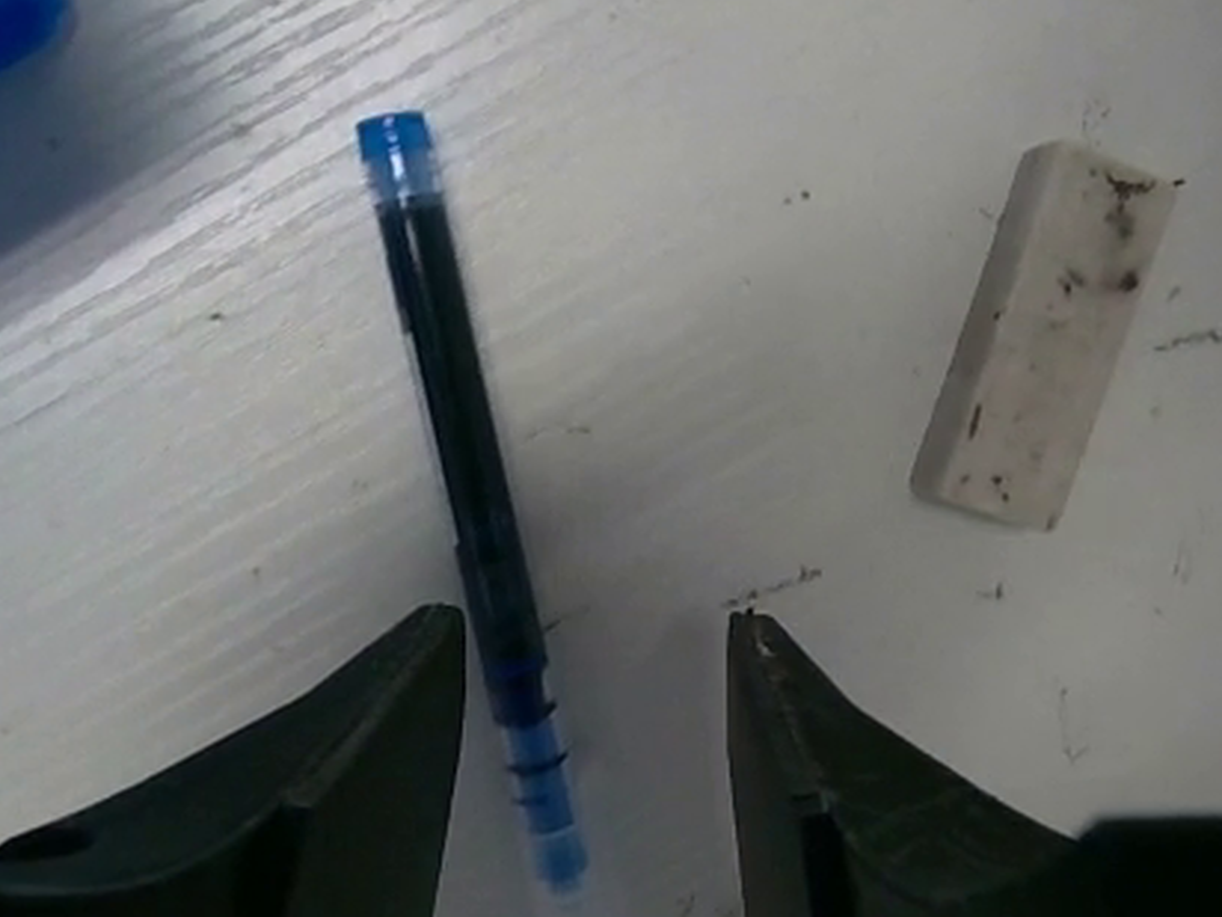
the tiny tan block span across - 22 millimeters
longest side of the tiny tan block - 54 millimeters
